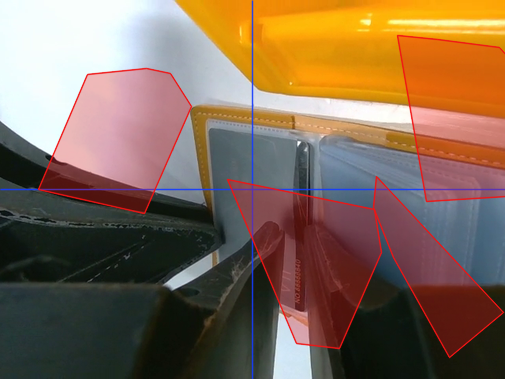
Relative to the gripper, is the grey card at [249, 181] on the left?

Yes.

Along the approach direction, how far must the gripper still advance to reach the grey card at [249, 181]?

23mm.

